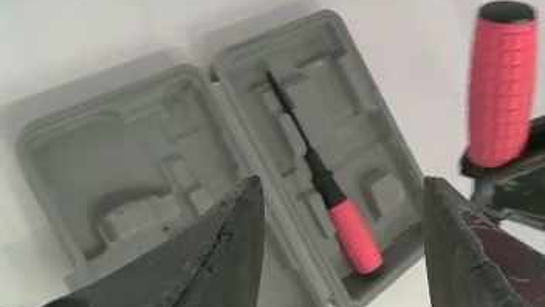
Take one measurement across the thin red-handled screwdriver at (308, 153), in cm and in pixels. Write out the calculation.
Actual size ≈ 15.9 cm
Endpoints: (266, 75), (373, 271)
Size in pixels = √((373 − 266)² + (271 − 75)²) = 223 px
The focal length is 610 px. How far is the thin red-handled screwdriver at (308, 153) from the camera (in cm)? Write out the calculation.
Depth = focal length × actual size / size in pixels = 610 × 15.9 / 223 = 43.5 cm
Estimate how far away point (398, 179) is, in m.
0.48
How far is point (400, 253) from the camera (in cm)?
45.2
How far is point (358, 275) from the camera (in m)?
0.43
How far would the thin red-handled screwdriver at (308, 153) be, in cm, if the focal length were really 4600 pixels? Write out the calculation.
Depth = focal length × actual size / size in pixels = 4600 × 15.9 / 223 = 328.0 cm
